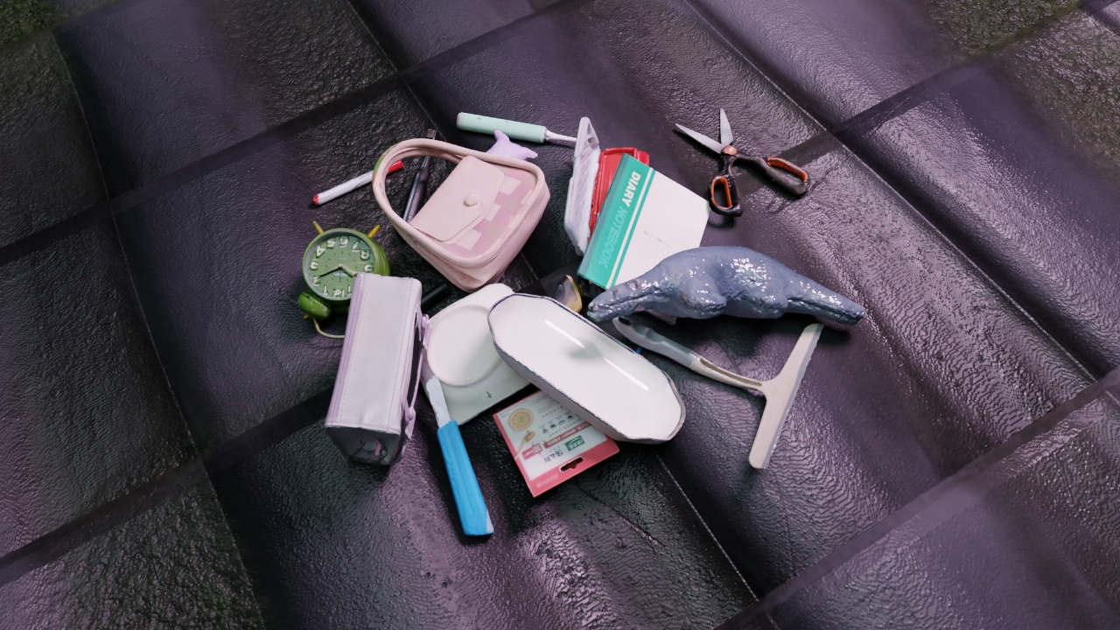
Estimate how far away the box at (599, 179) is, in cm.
112.8
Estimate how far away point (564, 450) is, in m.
0.935
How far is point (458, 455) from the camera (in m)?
0.958
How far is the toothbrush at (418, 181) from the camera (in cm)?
121.3
